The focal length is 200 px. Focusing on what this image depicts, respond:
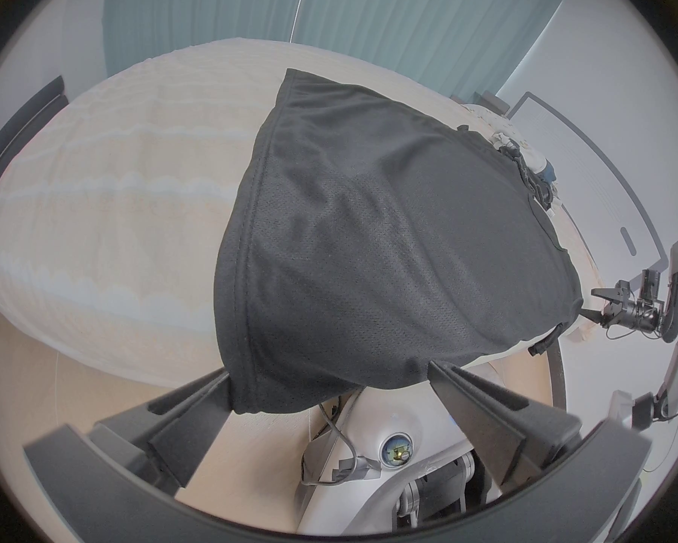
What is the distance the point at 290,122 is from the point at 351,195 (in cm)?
10.9

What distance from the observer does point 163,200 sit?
0.088m

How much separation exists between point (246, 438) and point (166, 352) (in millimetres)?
455

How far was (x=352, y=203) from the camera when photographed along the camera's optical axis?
5.01 inches

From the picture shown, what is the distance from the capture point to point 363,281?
0.107 m

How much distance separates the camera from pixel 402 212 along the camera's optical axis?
0.471 feet

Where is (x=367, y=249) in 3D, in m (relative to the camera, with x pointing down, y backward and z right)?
(-0.013, -0.114, 0.017)

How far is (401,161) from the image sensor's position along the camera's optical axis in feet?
0.597

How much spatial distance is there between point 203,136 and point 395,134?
0.217 metres

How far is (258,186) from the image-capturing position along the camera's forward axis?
11.1 cm

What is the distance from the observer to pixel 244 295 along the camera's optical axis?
85 millimetres

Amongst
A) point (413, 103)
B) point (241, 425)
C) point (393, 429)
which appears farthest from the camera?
point (413, 103)

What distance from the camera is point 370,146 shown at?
0.173 meters

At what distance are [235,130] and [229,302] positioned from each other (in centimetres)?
15.5

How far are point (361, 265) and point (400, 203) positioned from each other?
7.5 cm

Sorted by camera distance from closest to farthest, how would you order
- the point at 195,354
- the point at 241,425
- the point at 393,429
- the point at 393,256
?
the point at 195,354
the point at 393,256
the point at 393,429
the point at 241,425

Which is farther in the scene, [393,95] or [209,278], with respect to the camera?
[393,95]

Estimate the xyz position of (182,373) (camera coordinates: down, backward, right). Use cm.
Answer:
(5.5, -8.1, -8.5)

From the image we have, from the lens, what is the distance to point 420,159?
0.203 m

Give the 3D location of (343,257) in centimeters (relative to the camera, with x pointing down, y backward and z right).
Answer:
(-0.8, -10.8, 0.3)

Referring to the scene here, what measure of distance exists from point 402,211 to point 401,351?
99 millimetres

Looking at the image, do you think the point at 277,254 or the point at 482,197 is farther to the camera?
the point at 482,197
